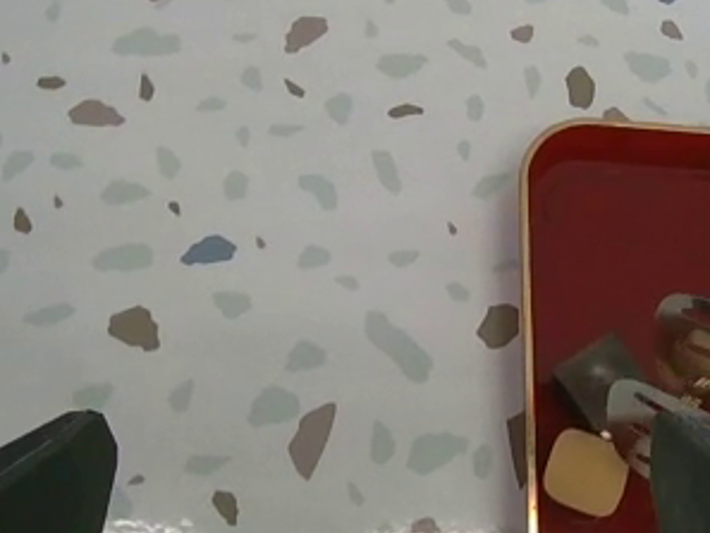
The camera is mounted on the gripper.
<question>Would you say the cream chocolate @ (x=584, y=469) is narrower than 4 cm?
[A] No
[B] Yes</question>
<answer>[B]</answer>
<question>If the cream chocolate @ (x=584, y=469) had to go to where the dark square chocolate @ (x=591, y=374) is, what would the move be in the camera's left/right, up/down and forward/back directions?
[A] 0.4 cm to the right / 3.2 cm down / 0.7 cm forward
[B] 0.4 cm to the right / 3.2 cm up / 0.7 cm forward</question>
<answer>[B]</answer>
